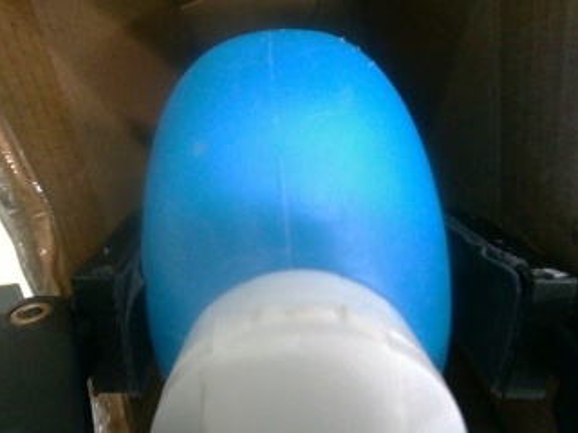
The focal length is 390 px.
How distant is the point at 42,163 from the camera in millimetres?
71

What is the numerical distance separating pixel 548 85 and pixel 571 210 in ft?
0.071

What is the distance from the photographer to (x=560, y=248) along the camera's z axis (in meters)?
0.066

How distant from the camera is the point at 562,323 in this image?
6.4 cm

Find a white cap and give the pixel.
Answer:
[304,359]

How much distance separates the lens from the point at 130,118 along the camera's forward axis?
0.110 m

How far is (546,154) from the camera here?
0.073 meters

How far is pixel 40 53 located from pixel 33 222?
0.116 feet

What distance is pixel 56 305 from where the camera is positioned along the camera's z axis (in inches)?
2.43

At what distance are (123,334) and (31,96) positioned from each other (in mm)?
48

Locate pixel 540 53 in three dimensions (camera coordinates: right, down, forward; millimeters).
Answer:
(44, -28, 71)

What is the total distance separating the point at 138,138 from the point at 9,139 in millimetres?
50

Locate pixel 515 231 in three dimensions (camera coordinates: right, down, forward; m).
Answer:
(0.043, 0.003, 0.077)

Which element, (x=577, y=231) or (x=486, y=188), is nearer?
(x=577, y=231)

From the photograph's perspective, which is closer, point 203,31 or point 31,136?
point 31,136

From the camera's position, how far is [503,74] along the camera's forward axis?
0.082m

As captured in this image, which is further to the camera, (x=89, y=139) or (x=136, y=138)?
(x=136, y=138)

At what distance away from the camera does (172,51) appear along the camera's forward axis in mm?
157
